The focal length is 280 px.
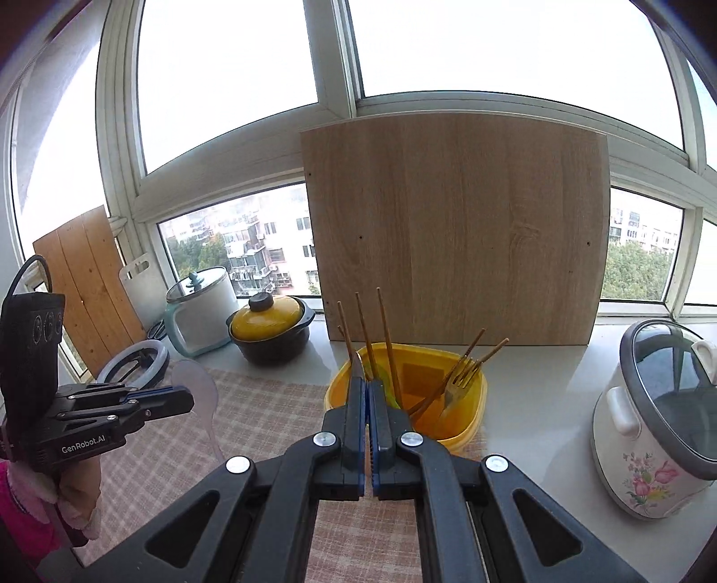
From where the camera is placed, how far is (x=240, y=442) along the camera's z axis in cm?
36.1

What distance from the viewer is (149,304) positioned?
26.94 inches

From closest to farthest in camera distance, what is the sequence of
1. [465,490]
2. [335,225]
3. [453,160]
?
[465,490] → [453,160] → [335,225]

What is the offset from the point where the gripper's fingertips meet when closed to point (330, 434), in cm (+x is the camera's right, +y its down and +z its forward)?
(-1.1, 0.2, -4.9)

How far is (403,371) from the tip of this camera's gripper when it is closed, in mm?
192

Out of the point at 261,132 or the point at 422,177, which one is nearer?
the point at 422,177

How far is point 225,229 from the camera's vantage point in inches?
25.43

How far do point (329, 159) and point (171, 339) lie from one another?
0.491 metres

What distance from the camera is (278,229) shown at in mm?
619

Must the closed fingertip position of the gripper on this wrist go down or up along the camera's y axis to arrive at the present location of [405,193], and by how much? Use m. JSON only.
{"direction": "up", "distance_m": 0.226}

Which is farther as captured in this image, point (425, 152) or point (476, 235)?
point (476, 235)

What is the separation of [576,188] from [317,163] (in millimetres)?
447

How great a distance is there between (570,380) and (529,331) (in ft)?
0.414

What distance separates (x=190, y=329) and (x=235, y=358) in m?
0.126

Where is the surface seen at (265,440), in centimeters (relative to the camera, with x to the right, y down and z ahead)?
(-14.5, 19.3, 36.5)

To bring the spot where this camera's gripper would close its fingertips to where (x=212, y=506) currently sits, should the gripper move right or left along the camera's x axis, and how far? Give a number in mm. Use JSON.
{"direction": "left", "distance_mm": 41}

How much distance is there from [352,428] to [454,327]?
1.433 ft

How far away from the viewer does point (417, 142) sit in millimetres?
366

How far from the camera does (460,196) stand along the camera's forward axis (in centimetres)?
38.6

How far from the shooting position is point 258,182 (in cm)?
50.8

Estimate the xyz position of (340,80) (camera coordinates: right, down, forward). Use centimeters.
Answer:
(-3.6, -40.7, 35.5)

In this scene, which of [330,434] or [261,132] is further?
[261,132]

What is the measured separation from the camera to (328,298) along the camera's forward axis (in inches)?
20.68

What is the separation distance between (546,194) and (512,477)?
451mm

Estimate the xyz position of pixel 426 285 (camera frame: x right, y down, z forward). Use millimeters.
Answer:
(114, -45, 466)

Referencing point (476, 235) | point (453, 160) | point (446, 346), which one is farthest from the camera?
point (446, 346)

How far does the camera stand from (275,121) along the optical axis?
41.9cm
